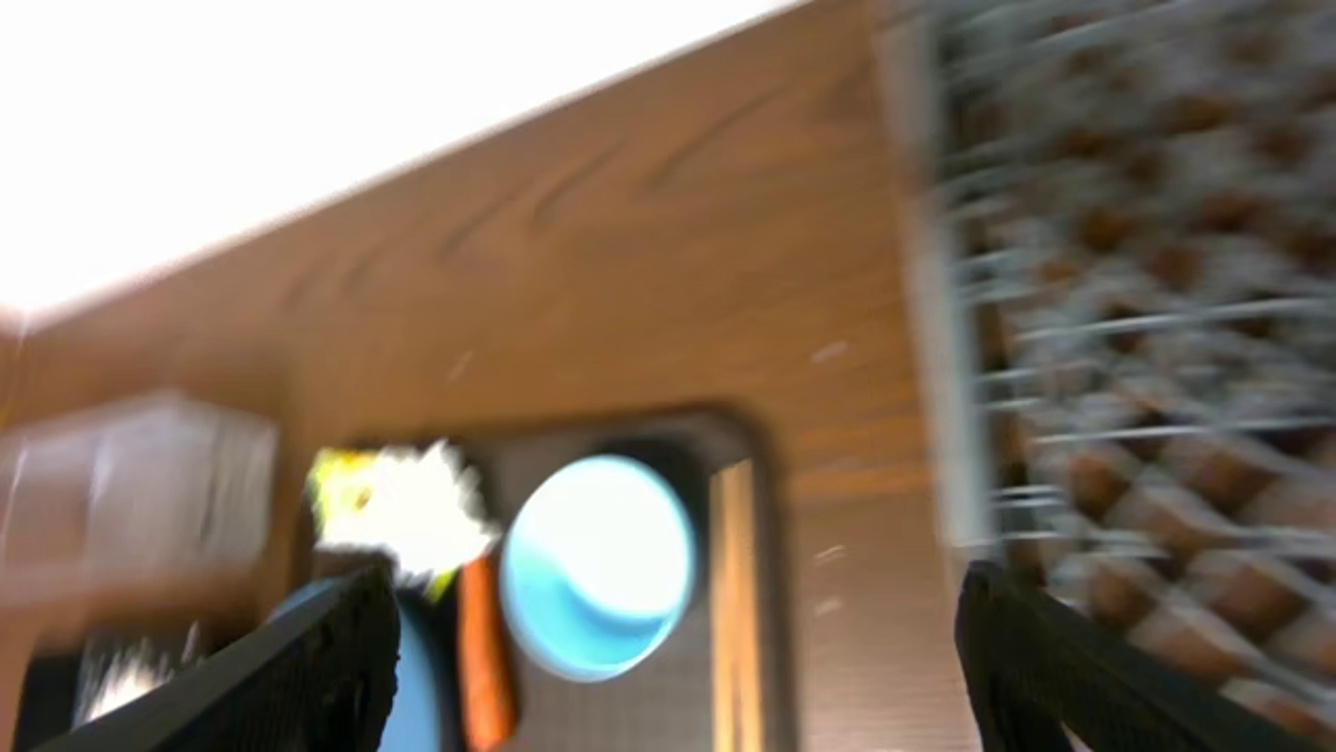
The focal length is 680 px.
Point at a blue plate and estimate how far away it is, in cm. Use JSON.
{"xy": [600, 544], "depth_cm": 43.0}
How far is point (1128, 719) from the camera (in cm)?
6.5
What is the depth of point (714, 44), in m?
0.51
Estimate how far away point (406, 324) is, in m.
0.58
